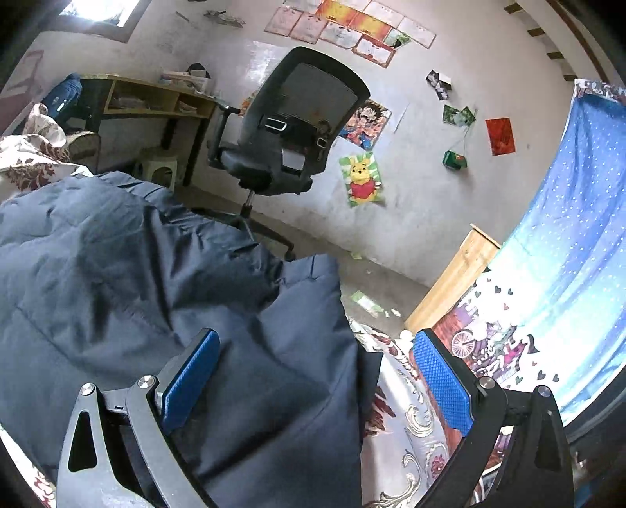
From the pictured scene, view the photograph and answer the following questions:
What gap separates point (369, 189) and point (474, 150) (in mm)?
1013

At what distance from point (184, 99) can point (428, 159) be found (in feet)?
5.730

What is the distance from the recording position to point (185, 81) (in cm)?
100.0

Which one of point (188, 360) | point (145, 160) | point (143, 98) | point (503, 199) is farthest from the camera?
point (503, 199)

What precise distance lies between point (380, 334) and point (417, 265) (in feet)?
5.677

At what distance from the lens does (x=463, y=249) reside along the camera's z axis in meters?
1.120

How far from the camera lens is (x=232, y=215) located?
116.0 centimetres

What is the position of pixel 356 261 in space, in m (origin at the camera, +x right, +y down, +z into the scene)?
(0.319, -0.020, 1.845)

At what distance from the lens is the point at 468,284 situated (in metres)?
1.017

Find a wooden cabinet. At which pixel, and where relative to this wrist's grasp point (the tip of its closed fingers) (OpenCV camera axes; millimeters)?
[454, 281], offset (736, 57, 989)

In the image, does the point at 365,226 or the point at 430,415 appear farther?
the point at 365,226

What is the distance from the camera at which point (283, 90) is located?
2.250 feet

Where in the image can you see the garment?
(129, 281)

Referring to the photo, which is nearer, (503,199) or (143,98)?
(143,98)

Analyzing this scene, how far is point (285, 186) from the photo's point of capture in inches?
36.19

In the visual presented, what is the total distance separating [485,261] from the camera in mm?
955

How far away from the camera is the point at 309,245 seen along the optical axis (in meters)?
1.716

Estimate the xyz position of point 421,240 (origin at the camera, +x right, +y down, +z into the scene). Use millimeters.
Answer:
(904, -195, 1905)

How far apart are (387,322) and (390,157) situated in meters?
1.172

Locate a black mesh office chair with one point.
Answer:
[290, 129]
